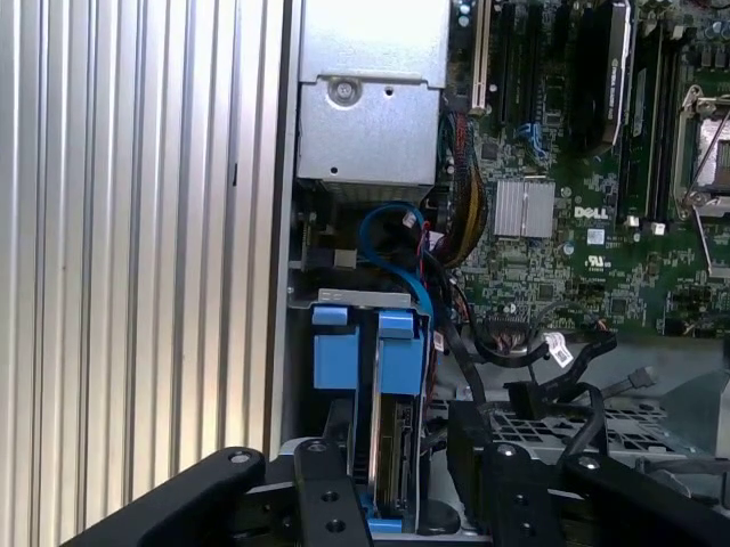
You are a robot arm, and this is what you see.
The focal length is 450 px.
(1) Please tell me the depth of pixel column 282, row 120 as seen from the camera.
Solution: about 202 millimetres
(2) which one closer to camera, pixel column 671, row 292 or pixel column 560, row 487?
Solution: pixel column 560, row 487
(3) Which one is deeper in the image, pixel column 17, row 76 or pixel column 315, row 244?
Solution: pixel column 17, row 76
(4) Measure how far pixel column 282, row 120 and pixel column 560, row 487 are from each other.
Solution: about 176 millimetres
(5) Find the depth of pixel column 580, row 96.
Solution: about 311 millimetres
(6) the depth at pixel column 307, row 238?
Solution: about 230 millimetres
